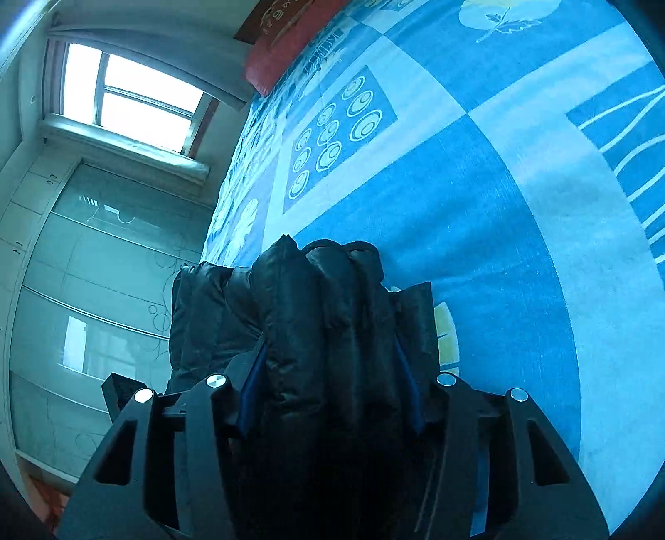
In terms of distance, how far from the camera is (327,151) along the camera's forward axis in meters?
0.233

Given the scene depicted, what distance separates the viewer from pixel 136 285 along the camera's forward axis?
5.405ft

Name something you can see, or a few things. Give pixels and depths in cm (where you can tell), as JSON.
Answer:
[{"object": "bunched jacket", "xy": [316, 316], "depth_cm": 9.8}, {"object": "window", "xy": [133, 104]}]

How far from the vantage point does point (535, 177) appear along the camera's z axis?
0.074 meters

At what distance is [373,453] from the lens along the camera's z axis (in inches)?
2.97

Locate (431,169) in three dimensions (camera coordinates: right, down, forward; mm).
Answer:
(52, -54, 123)

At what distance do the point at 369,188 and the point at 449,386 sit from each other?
5.19 inches

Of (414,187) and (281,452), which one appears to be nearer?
(281,452)

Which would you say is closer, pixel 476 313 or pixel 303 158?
pixel 476 313

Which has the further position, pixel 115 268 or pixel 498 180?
pixel 115 268

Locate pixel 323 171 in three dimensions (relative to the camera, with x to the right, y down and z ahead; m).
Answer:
(-0.009, -0.091, 0.226)

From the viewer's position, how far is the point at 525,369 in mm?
64

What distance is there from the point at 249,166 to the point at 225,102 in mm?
1231

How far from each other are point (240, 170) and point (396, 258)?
679mm

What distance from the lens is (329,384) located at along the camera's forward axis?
89 mm

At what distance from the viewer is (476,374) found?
0.259ft

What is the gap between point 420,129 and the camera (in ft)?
0.447

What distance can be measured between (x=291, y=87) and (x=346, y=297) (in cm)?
70.2
